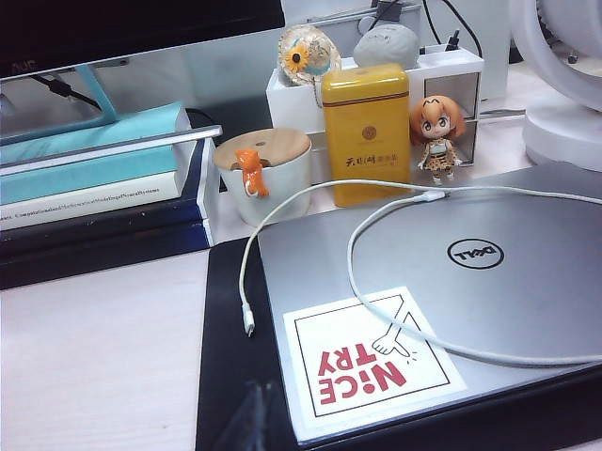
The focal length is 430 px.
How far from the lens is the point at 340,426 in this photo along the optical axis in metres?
0.23

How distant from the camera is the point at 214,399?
0.904 feet

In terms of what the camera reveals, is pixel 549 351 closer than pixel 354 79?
Yes

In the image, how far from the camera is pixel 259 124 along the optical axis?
0.68 m

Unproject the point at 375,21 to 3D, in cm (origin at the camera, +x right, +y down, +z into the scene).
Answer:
(10.0, -29.4, 62.2)

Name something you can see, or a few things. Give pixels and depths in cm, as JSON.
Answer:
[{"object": "silver laptop", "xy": [452, 291], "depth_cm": 30.1}]

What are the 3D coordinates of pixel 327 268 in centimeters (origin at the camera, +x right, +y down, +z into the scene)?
(1.7, 3.6, 34.3)

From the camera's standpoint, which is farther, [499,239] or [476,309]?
[499,239]

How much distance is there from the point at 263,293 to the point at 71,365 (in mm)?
153

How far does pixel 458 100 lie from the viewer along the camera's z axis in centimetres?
47.3

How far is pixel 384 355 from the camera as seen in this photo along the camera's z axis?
0.855ft

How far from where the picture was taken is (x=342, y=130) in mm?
433

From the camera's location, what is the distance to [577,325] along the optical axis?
0.860 feet

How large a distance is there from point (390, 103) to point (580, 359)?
27.2cm

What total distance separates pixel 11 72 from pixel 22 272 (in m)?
0.21

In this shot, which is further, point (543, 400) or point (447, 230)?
point (447, 230)

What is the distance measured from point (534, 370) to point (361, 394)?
9.8 cm

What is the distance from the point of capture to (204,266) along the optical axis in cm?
41.5
